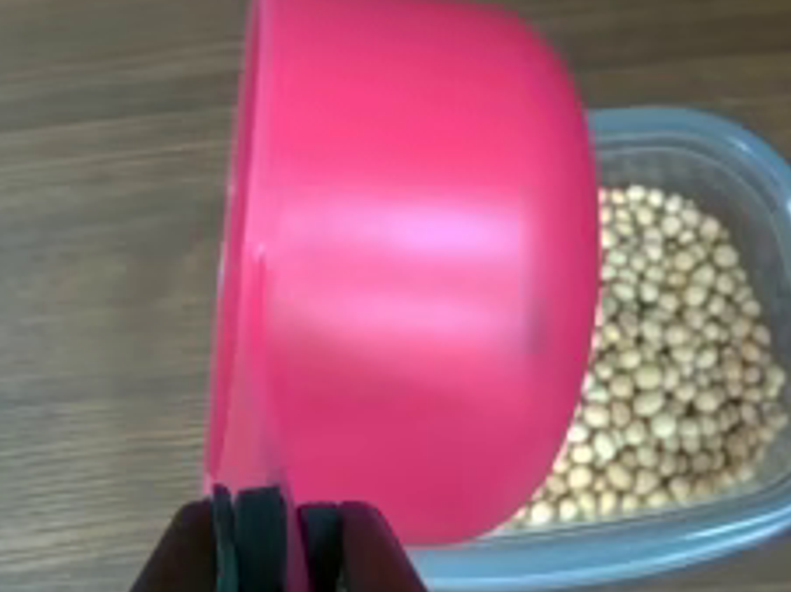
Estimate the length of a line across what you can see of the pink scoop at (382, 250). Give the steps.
True size ≈ 4.8 cm
Endpoints: (229, 230), (597, 279)
Size in pixels = √((597 - 229)² + (279 - 230)²) = 371 px
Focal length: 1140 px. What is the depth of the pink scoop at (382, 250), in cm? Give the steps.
Distance from the camera = focal length × true size / size in pixels = 1140 × 4.8 / 371 = 14.7 cm
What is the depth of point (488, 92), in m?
0.149
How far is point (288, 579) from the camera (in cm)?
8.4
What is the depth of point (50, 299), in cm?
39.3
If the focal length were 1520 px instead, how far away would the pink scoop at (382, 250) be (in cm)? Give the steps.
Distance from the camera = focal length × true size / size in pixels = 1520 × 4.8 / 371 = 19.7 cm
